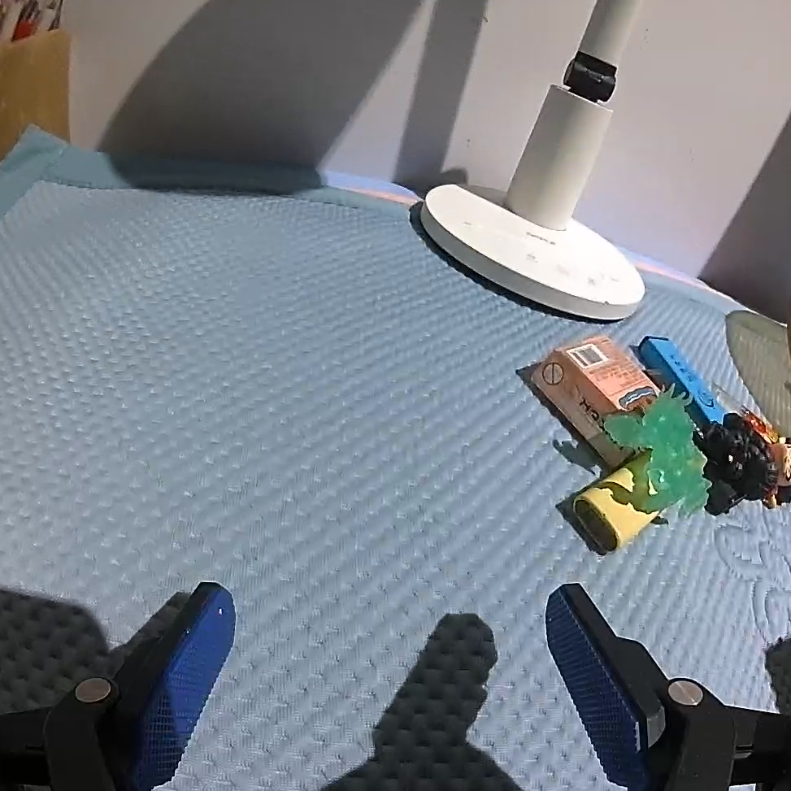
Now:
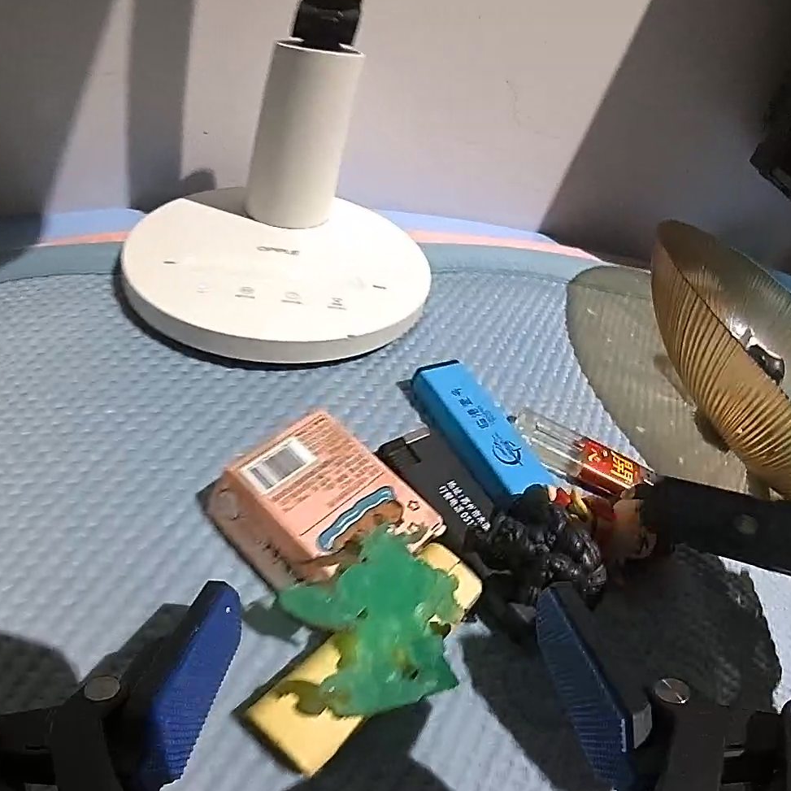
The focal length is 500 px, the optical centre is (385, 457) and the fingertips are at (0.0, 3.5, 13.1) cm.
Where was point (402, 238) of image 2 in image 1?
[620, 255]
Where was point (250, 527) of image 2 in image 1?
[570, 388]
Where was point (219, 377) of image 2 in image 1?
[514, 308]
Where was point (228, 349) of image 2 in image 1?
[524, 290]
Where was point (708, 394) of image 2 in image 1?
out of view
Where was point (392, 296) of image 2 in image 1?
[623, 288]
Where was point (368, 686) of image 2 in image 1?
[664, 482]
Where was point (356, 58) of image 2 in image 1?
[608, 112]
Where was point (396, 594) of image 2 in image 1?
[677, 432]
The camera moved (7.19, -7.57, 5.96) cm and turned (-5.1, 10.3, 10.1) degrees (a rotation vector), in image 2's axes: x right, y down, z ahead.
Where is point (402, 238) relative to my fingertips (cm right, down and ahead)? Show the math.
Same point in image 1: (620, 255)
Lens distortion: too large to triangulate
Depth by eye ≈ 26.3 cm
Right of the camera ≈ 1.0 cm
Down from the camera ≈ -12.3 cm
Offset = (right, down, depth) - fingertips = (1.0, -12.3, 26.3) - (0.0, 3.5, 13.1) = (1.0, -15.8, 13.2) cm
Between the fingers? no
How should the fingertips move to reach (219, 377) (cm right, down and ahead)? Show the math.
Same point in image 1: (514, 308)
Lens distortion: too large to triangulate
Depth by eye ≈ 18.8 cm
Right of the camera ≈ -6.6 cm
Down from the camera ≈ -3.1 cm
Offset = (right, down, depth) - fingertips = (-6.6, -3.1, 18.8) - (0.0, 3.5, 13.1) = (-6.6, -6.6, 5.7) cm
Between the fingers? no
